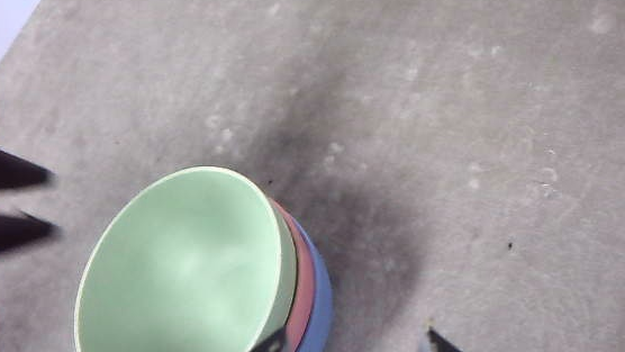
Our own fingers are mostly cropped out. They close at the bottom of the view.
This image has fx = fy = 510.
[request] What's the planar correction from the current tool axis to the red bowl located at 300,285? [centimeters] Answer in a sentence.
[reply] Aligning the claw with the red bowl located at 300,285 in the gripper's own frame takes 3.1 centimetres left and 5.4 centimetres down.
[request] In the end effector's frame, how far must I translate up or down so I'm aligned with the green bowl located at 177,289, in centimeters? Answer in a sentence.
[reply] The gripper's vertical error to the green bowl located at 177,289, expressed in its own frame, is 9.2 centimetres down.
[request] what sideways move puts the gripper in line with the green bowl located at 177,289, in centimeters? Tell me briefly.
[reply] Roughly 12.8 centimetres left for the green bowl located at 177,289.
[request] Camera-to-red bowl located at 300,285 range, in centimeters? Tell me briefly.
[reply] Estimated at 28.7 centimetres.
